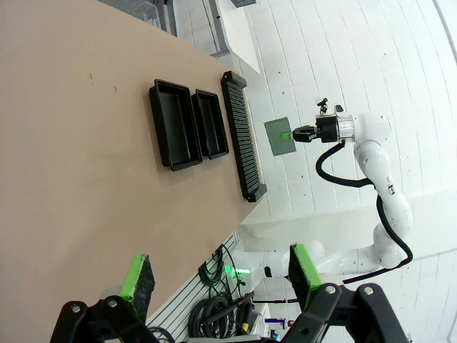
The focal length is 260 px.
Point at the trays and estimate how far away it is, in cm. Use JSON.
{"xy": [175, 123], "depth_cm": 57.9}
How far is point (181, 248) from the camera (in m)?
0.531
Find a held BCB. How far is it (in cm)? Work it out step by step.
Position in the image: (278, 136)
Edges: (275, 119), (284, 154)
Span in pixels = sqrt((284 - 275)**2 + (154 - 119)**2) = 36 px
True span ~ 11.5 cm
Distance = focal length * true span / span in pixels = 260 * 11.5 / 36 = 83.1 cm
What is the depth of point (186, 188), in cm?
58.4
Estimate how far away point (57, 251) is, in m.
0.270
